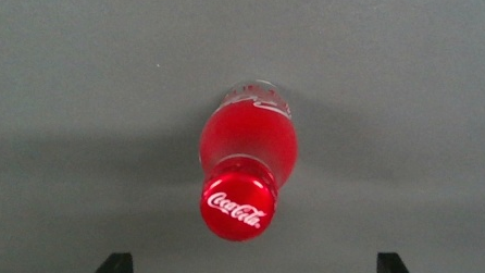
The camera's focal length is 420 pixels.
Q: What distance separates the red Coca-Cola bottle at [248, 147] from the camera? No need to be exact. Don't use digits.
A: Seven inches.
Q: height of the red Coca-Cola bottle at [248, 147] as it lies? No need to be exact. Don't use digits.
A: Seven inches.
